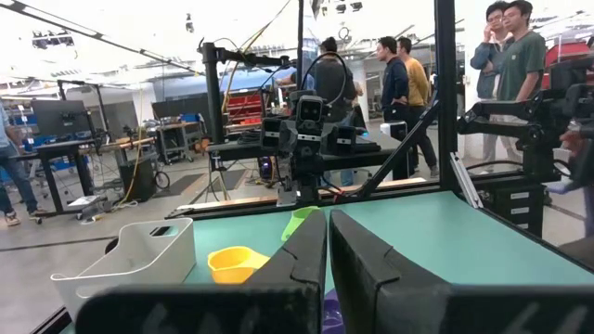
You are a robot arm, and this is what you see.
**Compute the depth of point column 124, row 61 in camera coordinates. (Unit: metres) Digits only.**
4.97

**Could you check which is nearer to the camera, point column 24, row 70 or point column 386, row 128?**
point column 386, row 128

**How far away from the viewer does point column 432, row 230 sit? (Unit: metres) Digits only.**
0.58

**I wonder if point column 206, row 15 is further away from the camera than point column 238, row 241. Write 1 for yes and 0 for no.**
1

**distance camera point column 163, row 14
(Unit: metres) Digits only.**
4.54

